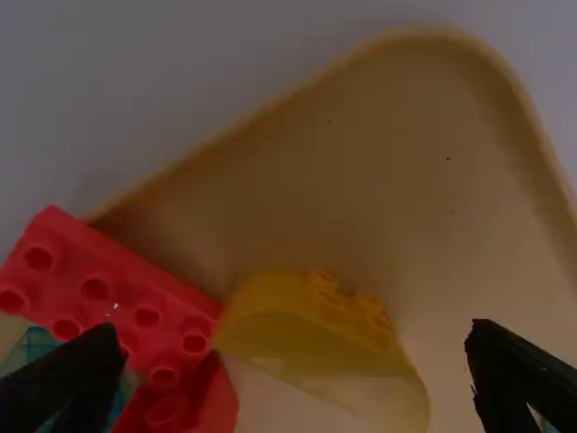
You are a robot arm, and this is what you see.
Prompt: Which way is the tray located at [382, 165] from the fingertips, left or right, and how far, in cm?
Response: 2.8 centimetres right.

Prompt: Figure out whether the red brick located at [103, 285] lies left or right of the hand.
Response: Left.

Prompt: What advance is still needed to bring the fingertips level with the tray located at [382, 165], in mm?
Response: Roughly 44 millimetres.

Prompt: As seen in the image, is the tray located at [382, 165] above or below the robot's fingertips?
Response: Above.

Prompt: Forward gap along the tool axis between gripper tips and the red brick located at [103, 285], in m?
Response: Roughly 0.017 metres.

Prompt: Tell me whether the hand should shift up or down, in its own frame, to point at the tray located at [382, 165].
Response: Up.

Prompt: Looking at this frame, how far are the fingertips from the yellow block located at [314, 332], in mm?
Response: Roughly 7 millimetres.

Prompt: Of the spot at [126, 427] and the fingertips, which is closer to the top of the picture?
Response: The fingertips.

